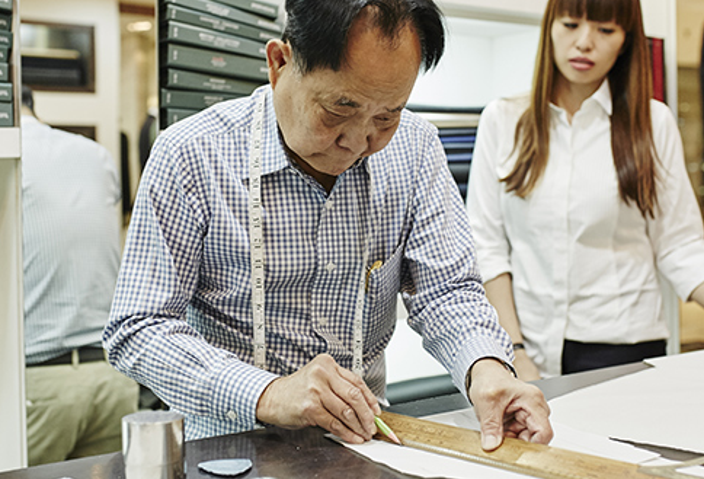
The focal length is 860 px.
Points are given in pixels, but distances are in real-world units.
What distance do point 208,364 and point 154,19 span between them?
3.88 ft

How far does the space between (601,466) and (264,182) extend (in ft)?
2.39

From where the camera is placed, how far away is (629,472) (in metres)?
1.10

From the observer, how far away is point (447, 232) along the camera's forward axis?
1.63 meters

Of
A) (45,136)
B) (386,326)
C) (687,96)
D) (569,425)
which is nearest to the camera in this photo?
(569,425)

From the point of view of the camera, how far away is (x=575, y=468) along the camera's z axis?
1123 millimetres

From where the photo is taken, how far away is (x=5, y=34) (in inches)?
71.8

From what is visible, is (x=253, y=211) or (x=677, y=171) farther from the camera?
(x=677, y=171)

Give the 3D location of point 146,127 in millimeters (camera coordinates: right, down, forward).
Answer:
(-566, -308, 2355)

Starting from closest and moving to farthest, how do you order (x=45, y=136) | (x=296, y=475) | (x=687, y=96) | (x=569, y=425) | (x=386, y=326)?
(x=296, y=475) < (x=569, y=425) < (x=386, y=326) < (x=45, y=136) < (x=687, y=96)

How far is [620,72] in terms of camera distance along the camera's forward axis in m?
2.41

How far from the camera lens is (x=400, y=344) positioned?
9.33 ft

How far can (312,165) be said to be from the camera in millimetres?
1479

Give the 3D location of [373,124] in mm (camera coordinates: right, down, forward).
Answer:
(33, -180, 1351)

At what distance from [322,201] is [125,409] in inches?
45.2

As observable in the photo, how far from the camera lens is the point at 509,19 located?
2.74 metres

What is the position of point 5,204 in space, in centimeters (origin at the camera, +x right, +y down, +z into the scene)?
(-76, -8, 187)

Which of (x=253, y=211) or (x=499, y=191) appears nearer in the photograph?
(x=253, y=211)

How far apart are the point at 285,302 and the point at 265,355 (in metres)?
0.10

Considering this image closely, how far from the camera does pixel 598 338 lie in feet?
7.73

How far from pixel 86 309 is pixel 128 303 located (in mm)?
973

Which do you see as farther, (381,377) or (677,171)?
(677,171)

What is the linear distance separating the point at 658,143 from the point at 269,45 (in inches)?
56.8
